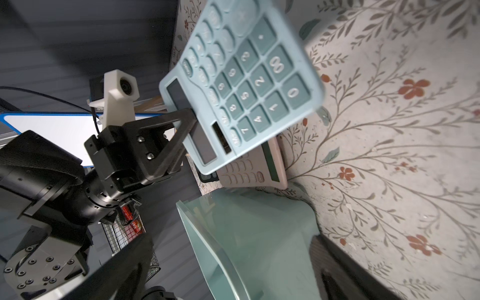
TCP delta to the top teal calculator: right by 8 mm, up by 74 mm, forward by 88 mm
